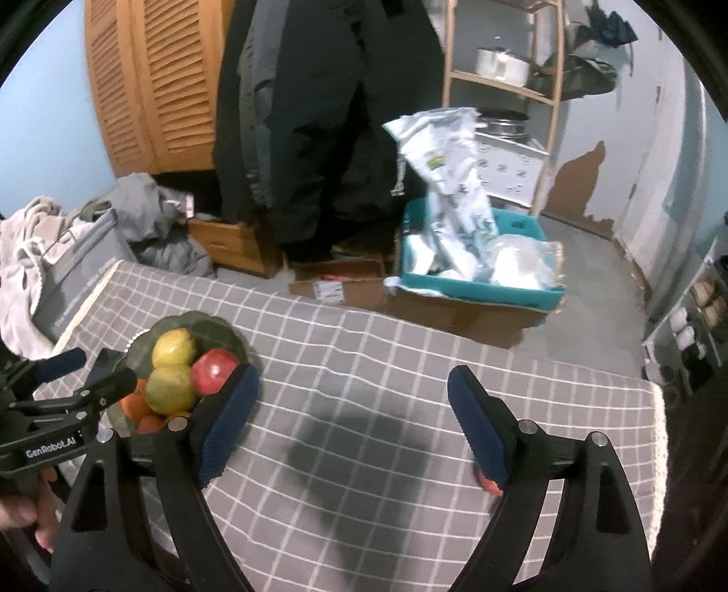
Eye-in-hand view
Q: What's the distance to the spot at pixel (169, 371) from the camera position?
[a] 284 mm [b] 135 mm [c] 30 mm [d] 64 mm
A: a
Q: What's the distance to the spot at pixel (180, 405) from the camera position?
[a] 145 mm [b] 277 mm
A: b
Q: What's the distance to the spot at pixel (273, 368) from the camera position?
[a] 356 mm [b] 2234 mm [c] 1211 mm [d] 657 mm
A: a
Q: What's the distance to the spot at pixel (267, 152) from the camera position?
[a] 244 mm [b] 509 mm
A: b
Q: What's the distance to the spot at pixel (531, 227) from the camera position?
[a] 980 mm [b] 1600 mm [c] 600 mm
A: c
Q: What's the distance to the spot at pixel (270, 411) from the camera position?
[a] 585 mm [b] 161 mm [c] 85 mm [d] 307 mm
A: d
